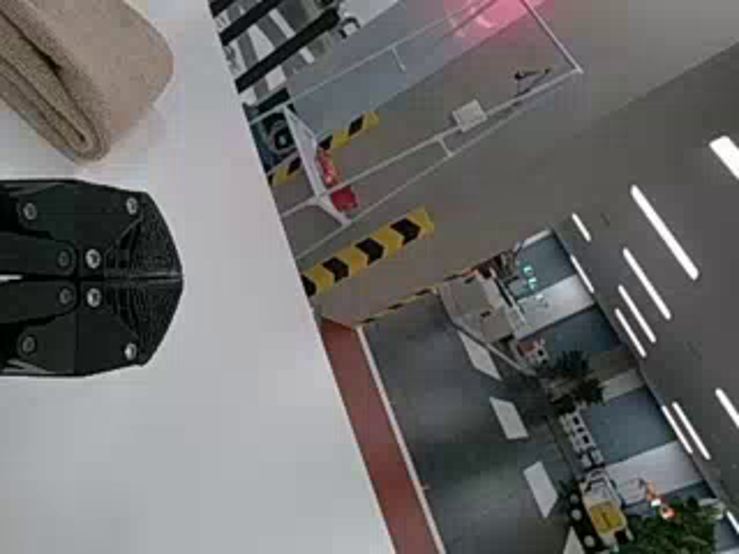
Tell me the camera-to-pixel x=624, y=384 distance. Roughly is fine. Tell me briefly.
I'd say 13.6 m.
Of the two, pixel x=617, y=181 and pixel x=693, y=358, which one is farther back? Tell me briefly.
That's pixel x=693, y=358.
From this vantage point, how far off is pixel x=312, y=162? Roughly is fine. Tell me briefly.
Looks like 2.2 m.
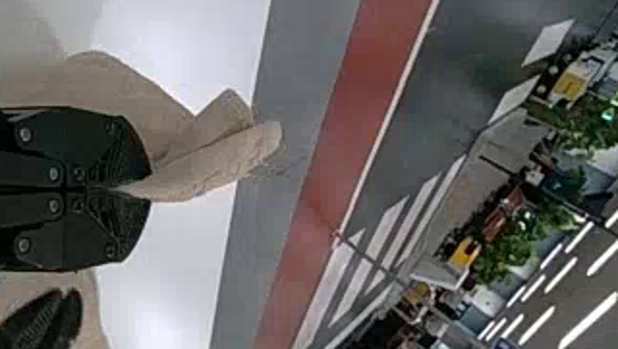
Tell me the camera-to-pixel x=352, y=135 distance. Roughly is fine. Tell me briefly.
I'd say 3.1 m.
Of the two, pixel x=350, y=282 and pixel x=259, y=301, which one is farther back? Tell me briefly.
That's pixel x=350, y=282.
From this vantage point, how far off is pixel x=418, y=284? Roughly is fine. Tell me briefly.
Looks like 9.1 m.
